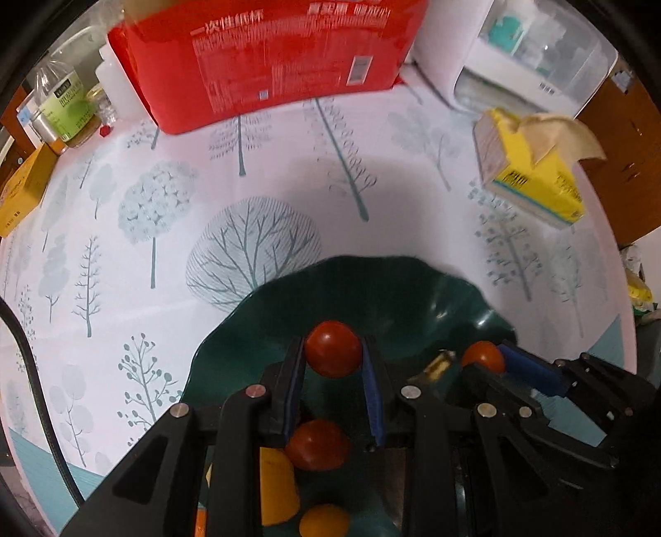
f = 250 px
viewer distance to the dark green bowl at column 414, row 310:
155 mm
